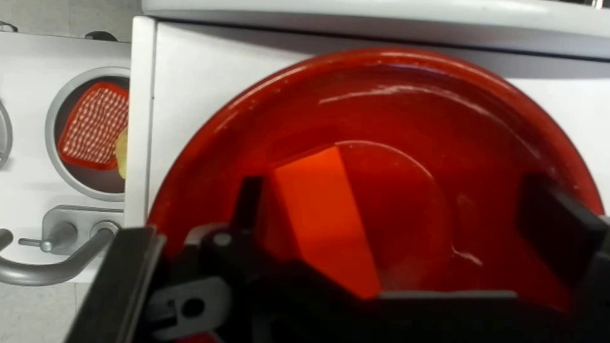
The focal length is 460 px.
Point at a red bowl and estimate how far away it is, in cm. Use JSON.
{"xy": [441, 135], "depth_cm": 18.0}
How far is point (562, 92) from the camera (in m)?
0.21
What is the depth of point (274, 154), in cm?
18.2
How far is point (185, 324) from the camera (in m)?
0.11
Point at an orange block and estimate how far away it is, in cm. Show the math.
Position in the image: (311, 191)
Opposite edges: (293, 241), (360, 219)
Size in the image = √((360 - 293)² + (241 - 219)²) = 71 px
Real size ≈ 2.8 cm
Distance from the camera = focal length × real size / size in the image = 460 × 2.8 / 71 = 18.1 cm
